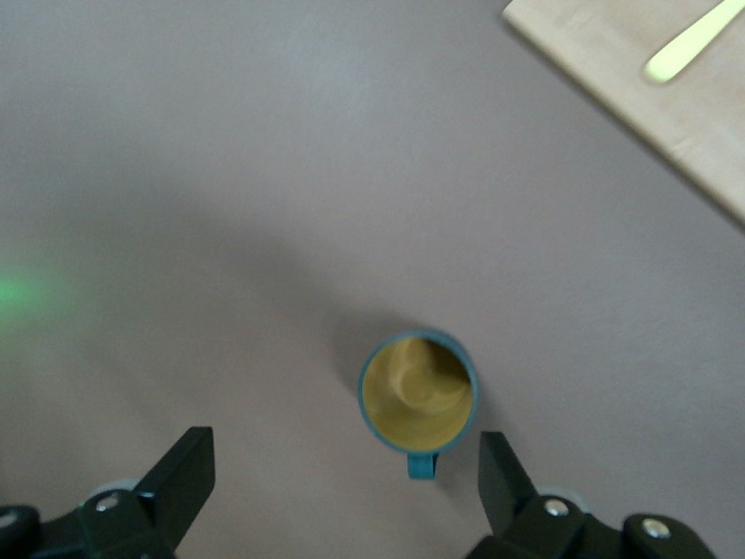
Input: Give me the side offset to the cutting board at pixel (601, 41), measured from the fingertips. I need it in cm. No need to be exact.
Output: Right 19 centimetres.
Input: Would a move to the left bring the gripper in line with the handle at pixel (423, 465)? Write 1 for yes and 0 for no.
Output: 0
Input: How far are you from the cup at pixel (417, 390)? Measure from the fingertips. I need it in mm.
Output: 234 millimetres.
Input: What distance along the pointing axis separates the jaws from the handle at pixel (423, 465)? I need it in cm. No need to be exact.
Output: 14 centimetres.
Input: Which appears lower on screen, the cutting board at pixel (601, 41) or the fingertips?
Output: The fingertips.
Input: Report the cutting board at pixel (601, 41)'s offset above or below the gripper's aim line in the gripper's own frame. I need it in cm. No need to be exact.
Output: Up 24 centimetres.
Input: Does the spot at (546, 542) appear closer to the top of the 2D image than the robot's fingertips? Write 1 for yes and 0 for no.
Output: 0.
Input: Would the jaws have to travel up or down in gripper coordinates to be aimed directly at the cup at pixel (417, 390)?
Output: Down.
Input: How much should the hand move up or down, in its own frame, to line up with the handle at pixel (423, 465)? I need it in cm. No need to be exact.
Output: Down 8 centimetres.
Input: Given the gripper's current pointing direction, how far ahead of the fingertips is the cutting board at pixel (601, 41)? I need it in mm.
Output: 225 millimetres.
